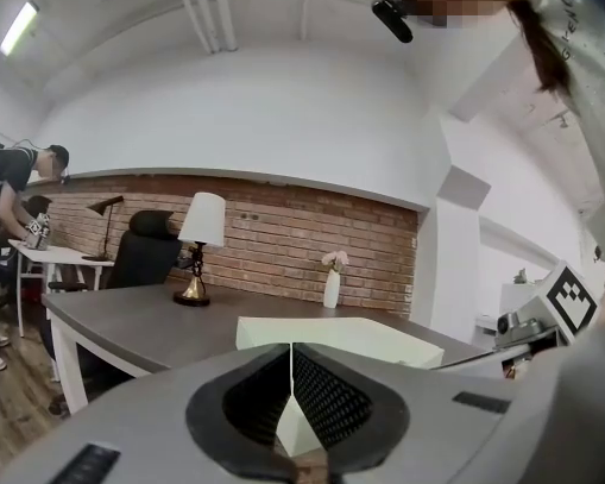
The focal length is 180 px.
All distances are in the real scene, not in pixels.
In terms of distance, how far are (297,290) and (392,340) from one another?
73.5 cm

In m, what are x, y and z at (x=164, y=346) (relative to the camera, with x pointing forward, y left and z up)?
(0.238, 0.245, -0.186)

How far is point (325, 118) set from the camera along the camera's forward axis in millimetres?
1057

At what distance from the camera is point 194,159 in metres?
0.945

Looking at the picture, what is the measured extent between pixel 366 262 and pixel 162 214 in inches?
50.39

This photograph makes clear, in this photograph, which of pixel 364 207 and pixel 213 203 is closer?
pixel 213 203

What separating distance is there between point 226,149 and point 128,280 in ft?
3.185

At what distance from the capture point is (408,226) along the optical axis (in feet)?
3.717

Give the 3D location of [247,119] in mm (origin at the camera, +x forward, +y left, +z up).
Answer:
(1014, 342, 800)

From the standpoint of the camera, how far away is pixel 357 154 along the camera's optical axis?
3.387ft

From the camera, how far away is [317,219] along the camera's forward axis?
1080 millimetres

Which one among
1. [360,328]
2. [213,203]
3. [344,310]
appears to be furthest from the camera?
[344,310]

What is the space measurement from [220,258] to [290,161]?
70.1 cm

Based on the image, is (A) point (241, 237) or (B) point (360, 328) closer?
(B) point (360, 328)

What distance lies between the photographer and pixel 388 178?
1.026 meters

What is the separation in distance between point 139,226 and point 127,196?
0.429m

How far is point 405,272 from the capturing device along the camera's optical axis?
3.551 ft

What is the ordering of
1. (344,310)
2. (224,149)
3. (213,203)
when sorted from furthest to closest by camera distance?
(224,149)
(344,310)
(213,203)

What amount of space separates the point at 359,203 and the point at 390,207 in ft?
0.734

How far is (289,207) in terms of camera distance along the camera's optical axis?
3.532ft

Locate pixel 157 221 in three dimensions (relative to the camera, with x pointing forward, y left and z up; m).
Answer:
(0.875, 0.853, 0.131)

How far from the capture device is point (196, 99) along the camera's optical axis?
101.9 cm
